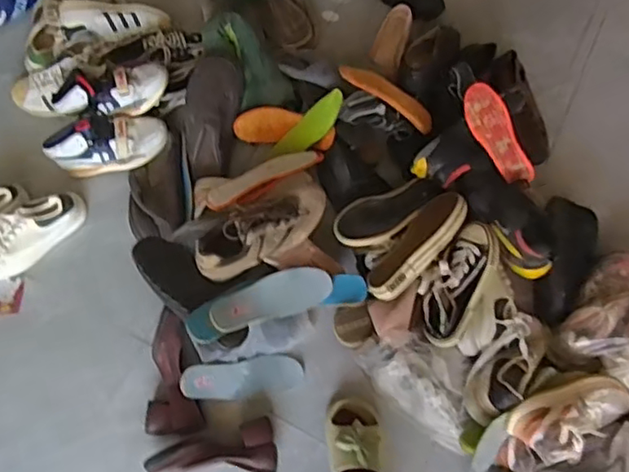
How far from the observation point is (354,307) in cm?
118.4

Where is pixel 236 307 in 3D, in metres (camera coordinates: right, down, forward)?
(-0.143, 0.127, 1.106)

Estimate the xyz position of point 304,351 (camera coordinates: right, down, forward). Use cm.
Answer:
(-2.2, 22.2, 120.7)

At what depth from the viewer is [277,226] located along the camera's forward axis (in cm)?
110.0

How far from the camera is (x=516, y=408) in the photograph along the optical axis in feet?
3.40

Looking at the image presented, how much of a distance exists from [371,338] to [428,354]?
11.3 cm

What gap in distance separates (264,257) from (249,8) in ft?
1.97

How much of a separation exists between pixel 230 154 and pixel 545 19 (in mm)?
808

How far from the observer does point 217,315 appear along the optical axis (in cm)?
109.0

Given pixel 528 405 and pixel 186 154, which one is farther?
pixel 186 154

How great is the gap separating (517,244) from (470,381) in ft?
0.87

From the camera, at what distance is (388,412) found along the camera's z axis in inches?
46.11

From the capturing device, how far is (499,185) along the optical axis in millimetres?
1167

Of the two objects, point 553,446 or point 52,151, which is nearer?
point 553,446

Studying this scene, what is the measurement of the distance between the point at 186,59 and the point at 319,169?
397mm

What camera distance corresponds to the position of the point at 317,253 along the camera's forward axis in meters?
1.17

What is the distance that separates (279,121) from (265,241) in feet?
1.03

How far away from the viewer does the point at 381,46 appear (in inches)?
52.65

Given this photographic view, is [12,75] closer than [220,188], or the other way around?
[220,188]

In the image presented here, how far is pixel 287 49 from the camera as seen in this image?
1366mm

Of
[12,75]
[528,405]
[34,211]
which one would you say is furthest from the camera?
[12,75]

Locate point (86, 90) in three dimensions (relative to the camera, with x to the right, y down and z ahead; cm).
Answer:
(-45.0, -28.9, 114.8)

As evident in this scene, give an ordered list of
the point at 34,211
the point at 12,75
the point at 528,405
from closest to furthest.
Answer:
the point at 528,405 < the point at 34,211 < the point at 12,75
